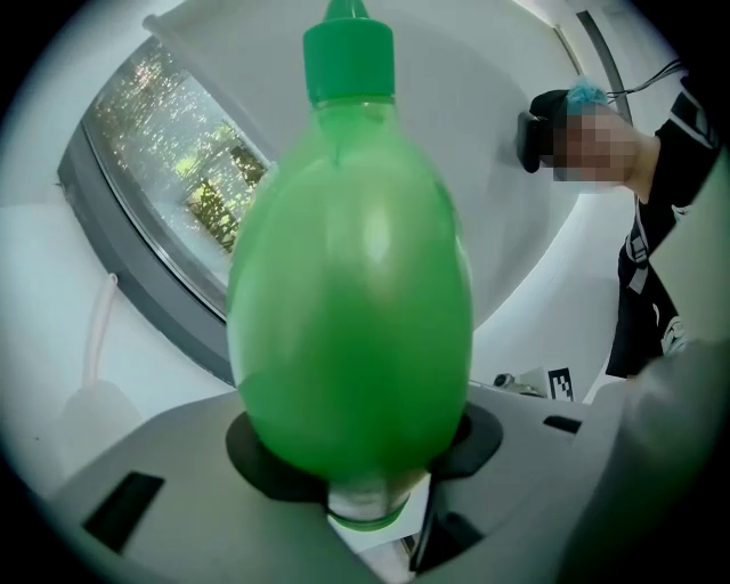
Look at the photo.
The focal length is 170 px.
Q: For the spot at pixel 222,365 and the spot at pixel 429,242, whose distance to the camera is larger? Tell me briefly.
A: the spot at pixel 222,365
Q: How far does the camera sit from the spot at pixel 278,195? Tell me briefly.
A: Maybe 0.052 m.
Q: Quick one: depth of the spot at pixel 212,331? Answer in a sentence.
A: It's roughly 0.218 m from the lens.
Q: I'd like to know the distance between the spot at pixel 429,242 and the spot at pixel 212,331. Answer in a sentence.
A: I'd say 0.321 m.
